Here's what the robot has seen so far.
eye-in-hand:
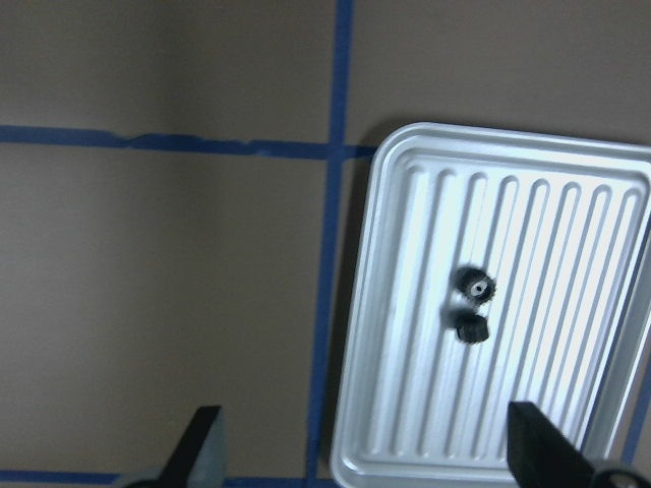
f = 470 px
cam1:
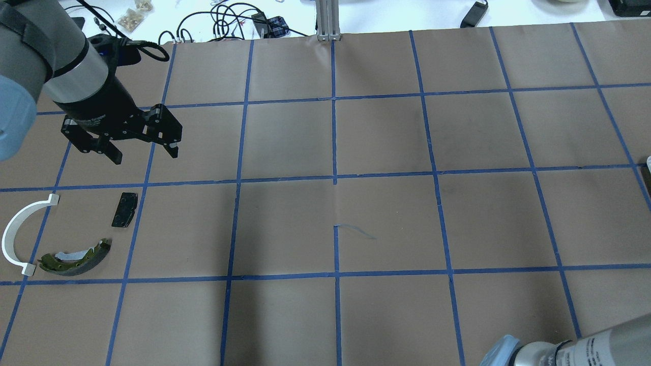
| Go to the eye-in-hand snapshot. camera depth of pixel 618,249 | 31.2 cm |
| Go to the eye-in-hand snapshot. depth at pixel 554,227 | 30.5 cm |
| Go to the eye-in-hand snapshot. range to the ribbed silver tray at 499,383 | 33.4 cm |
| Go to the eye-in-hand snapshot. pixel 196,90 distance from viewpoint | 27.5 cm |
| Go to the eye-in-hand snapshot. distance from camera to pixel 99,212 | 29.1 cm |
